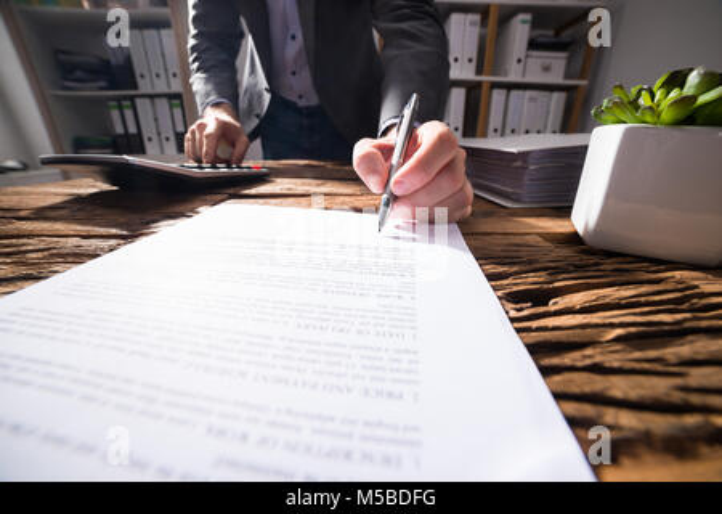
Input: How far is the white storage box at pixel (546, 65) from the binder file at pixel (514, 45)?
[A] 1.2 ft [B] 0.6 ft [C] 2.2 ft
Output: B
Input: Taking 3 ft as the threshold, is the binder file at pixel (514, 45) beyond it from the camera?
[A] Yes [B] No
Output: A
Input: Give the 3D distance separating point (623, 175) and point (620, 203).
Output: 0.1 ft
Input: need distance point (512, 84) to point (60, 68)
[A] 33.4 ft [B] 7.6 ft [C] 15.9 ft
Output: B
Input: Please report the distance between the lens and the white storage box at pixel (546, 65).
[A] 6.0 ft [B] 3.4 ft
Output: A
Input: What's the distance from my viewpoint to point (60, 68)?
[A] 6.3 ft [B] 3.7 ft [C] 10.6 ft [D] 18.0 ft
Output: A
